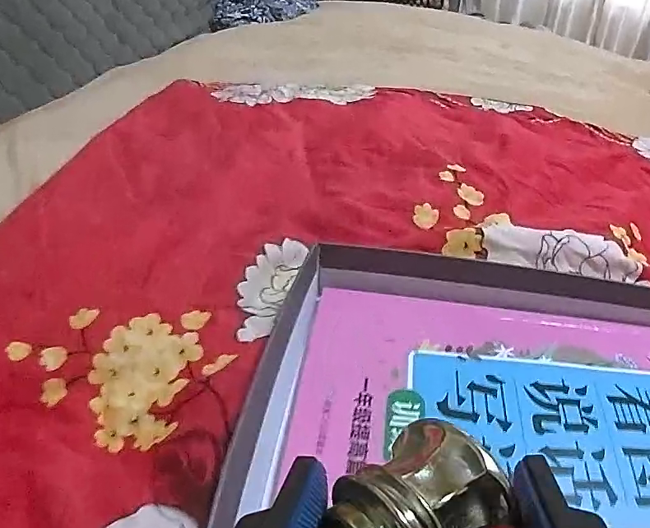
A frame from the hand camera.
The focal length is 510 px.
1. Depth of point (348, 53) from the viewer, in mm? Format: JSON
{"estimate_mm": 896}
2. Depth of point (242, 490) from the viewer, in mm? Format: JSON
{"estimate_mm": 191}
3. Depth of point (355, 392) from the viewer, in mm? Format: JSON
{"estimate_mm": 254}
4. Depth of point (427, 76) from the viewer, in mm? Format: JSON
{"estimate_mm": 794}
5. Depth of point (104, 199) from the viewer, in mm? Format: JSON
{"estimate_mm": 415}
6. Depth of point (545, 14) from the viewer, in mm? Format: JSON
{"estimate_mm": 2318}
